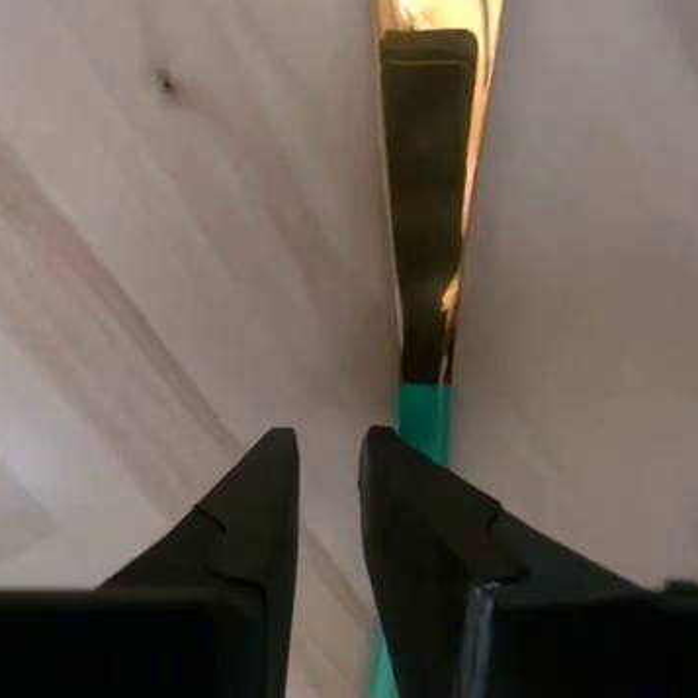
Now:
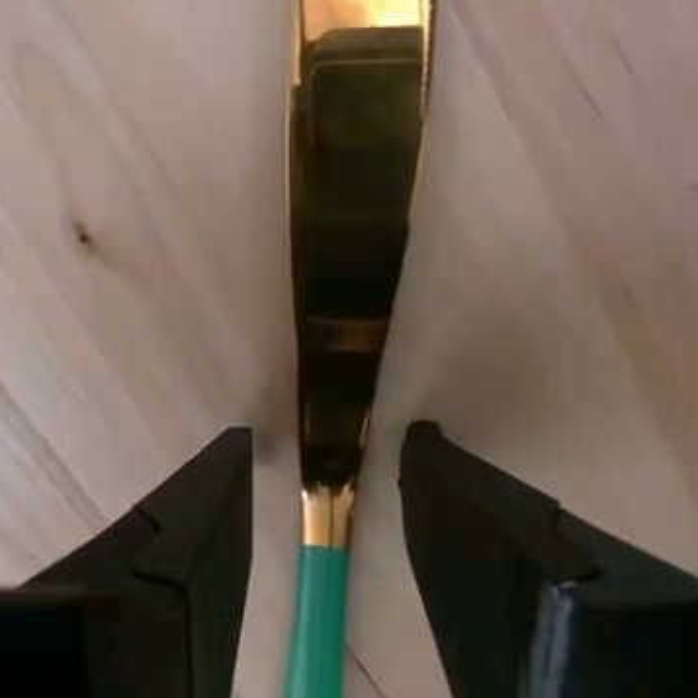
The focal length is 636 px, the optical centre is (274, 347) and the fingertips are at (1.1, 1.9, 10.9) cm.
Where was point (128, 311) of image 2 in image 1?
[213, 159]
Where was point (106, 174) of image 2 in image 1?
[191, 18]
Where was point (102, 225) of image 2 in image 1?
[187, 72]
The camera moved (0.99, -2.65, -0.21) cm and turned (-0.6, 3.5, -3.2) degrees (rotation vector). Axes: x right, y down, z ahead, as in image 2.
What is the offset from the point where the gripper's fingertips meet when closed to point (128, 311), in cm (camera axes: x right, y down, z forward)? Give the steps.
Same point in image 1: (213, 159)
Lens distortion: small
Without the rotation = (213, 159) rotated by (0.6, -3.5, 3.2) degrees = (184, 146)
Disparity in y = 146 − 311 = -165 px
Pixels from centre = 146 − 347 = -201 px
Depth = (focal length × move down − pixels from centre × move ahead) / disparity = (636 × (-2.65) − (-201) × (-0.21)) / (-165) = (-1685.4 − 42.21) / (-165) = -1727.61 / (-165) = 10.5 cm
Right of the camera = (x − centre x) × depth / focal length = (128 − 274) × 10.5 / 636 = -2.4 cm
Down from the camera = (y − centre y) × depth / focal length = (311 − 347) × 10.5 / 636 = -0.6 cm
Offset = (right, down, depth) − fingertips = (-2.4, -0.6, 10.5) − (1.1, 1.9, 10.9) = (-3.5, -2.5, -0.4) cm
Between the fingers? no
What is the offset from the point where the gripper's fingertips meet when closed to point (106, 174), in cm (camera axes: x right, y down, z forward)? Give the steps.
Same point in image 1: (191, 18)
Lens distortion: small
Without the rotation = (191, 18) rotated by (0.6, -3.5, 3.2) degrees = (170, 1)
Disparity in y = 1 − 174 = -173 px
Pixels from centre = 1 − 347 = -346 px
Depth = (focal length × move down − pixels from centre × move ahead) / disparity = (636 × (-2.65) − (-346) × (-0.21)) / (-173) = (-1685.4 − 72.66) / (-173) = -1758.06 / (-173) = 10.2 cm
Right of the camera = (x − centre x) × depth / focal length = (106 − 274) × 10.2 / 636 = -2.7 cm
Down from the camera = (y − centre y) × depth / focal length = (174 − 347) × 10.2 / 636 = -2.8 cm
Offset = (right, down, depth) − fingertips = (-2.7, -2.8, 10.2) − (1.1, 1.9, 10.9) = (-3.8, -4.7, -0.7) cm
Between the fingers? no
